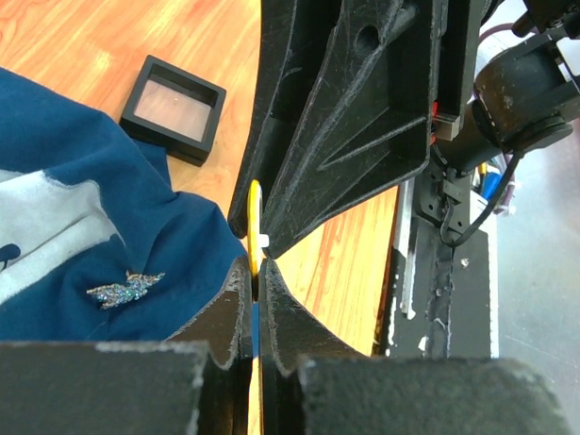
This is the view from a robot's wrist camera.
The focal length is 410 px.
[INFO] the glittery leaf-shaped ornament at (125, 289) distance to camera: 22 centimeters
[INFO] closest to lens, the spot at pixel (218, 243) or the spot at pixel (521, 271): The spot at pixel (218, 243)
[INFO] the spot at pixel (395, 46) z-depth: 15 centimeters
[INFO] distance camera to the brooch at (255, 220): 14 centimeters
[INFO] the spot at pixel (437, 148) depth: 46 centimeters
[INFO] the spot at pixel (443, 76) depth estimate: 17 centimeters
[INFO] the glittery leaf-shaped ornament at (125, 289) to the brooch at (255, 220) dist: 12 centimeters
